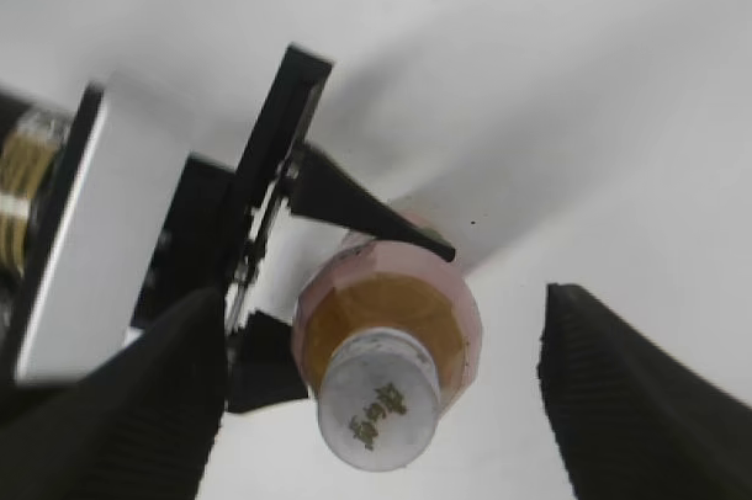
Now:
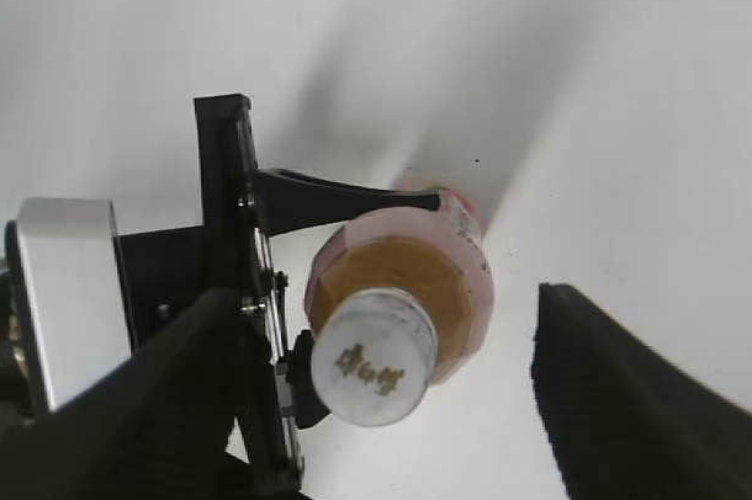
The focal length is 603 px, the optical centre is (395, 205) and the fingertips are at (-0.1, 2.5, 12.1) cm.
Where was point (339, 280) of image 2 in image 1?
[358, 302]
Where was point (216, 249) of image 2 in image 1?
[236, 203]
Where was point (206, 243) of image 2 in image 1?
[231, 193]
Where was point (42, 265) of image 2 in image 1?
[112, 144]
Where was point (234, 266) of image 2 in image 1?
[243, 226]
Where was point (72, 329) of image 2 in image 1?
[104, 222]
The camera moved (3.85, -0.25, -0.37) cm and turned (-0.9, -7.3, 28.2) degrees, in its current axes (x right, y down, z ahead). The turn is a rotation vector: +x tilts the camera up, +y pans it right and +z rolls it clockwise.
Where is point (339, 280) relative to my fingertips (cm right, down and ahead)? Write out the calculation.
In image 1: (358, 302)
Lens distortion: small
Corrected for the turn = (358, 302) rotated by (0.9, 7.3, -28.2) degrees = (480, 281)
Shift in x = 480 - 339 = 141 px
Pixels from centre = 480 - 395 = 85 px
Depth = (focal length * move right - pixels from centre * move ahead) / shift = (603 * 3.85 - 85 * (-0.37)) / 141 = (2321.55 - (-31.45)) / 141 = 2353 / 141 = 16.7 cm
Right of the camera = (x - centre x) * depth / focal length = (339 - 395) * 16.7 / 603 = -1.6 cm
Down from the camera = (y - centre y) * depth / focal length = (280 - 205) * 16.7 / 603 = 2.1 cm
From the fingertips = (right, down, depth) - fingertips = (-1.6, 2.1, 16.7) - (-0.1, 2.5, 12.1) = (-1.5, -0.4, 4.6) cm
Between the fingers? no
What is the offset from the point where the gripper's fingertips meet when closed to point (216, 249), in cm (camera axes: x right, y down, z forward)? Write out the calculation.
In image 1: (236, 203)
Lens distortion: small
Corrected for the turn = (236, 203) rotated by (0.9, 7.3, -28.2) degrees = (328, 249)
Shift in x = 328 - 216 = 112 px
Pixels from centre = 328 - 395 = -67 px
Depth = (focal length * move right - pixels from centre * move ahead) / shift = (603 * 3.85 - (-67) * (-0.37)) / 112 = (2321.55 - 24.79) / 112 = 2296.76 / 112 = 20.5 cm
Right of the camera = (x - centre x) * depth / focal length = (216 - 395) * 20.5 / 603 = -6.1 cm
Down from the camera = (y - centre y) * depth / focal length = (249 - 205) * 20.5 / 603 = 1.5 cm
From the fingertips = (right, down, depth) - fingertips = (-6.1, 1.5, 20.5) - (-0.1, 2.5, 12.1) = (-6.0, -1.0, 8.4) cm
Between the fingers? no
